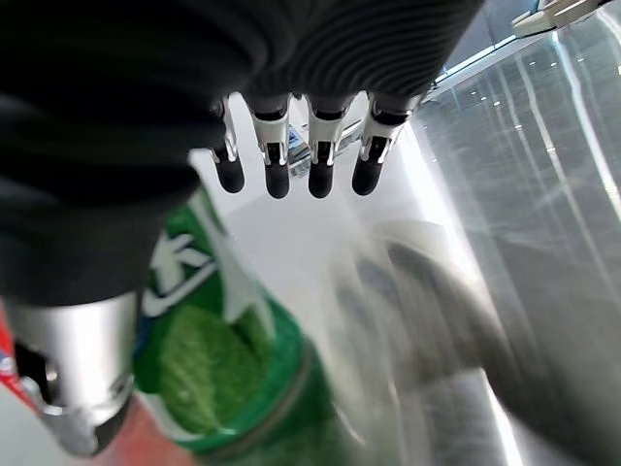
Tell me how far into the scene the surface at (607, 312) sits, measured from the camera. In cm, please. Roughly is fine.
25 cm

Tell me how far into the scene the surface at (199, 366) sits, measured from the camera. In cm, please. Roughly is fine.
10 cm

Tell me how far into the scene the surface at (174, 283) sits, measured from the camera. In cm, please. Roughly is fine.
11 cm

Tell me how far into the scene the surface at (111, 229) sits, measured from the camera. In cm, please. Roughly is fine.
5 cm

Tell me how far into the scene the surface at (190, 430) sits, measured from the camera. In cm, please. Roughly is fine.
10 cm

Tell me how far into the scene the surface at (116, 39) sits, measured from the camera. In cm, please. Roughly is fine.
4 cm

